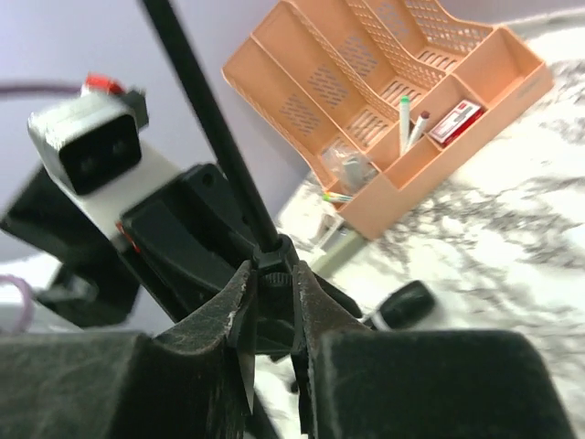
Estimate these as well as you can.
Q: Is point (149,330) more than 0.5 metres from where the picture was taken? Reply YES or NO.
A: YES
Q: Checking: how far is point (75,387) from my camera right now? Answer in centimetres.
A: 3.1 centimetres
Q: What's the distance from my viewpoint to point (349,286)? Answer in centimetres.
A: 54.5 centimetres
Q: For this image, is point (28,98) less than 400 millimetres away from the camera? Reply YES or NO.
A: NO
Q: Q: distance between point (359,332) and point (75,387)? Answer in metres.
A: 0.026 metres
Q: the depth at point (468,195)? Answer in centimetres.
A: 48.0 centimetres
